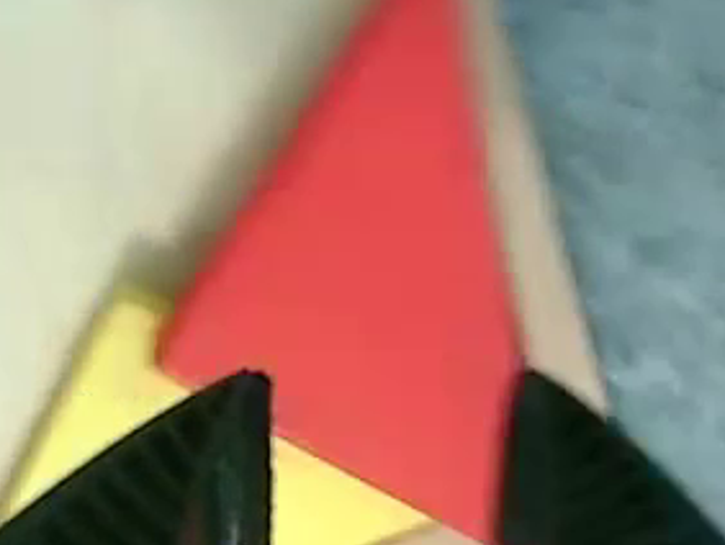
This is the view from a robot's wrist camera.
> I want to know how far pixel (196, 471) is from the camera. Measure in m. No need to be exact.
Around 0.11 m.
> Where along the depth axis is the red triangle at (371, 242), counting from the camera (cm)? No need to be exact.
It's roughly 16 cm from the lens.
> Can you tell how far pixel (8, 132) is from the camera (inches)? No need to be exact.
Approximately 6 in.
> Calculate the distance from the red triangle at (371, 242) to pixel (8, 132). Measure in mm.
roughly 52 mm
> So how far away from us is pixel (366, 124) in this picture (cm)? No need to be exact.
Its depth is about 16 cm.
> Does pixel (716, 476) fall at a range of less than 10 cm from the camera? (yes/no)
no
